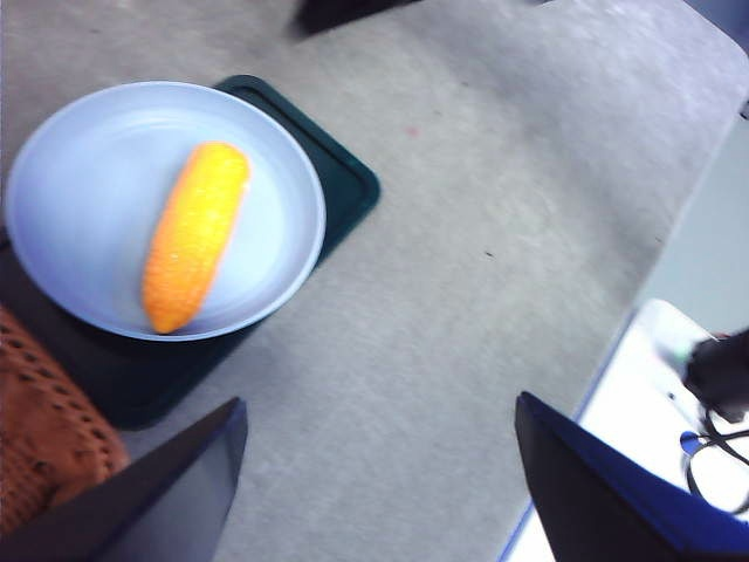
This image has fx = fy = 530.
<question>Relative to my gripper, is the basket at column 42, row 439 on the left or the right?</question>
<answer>Left</answer>
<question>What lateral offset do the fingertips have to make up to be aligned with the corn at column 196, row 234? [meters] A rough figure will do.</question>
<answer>Left 0.12 meters</answer>
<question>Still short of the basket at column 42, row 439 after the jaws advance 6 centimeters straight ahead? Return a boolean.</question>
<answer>True</answer>
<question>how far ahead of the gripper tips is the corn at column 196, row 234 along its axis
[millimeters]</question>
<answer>236 millimeters</answer>
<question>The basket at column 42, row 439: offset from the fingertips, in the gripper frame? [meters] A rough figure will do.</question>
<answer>Left 0.19 meters; down 0.11 meters; forward 0.14 meters</answer>
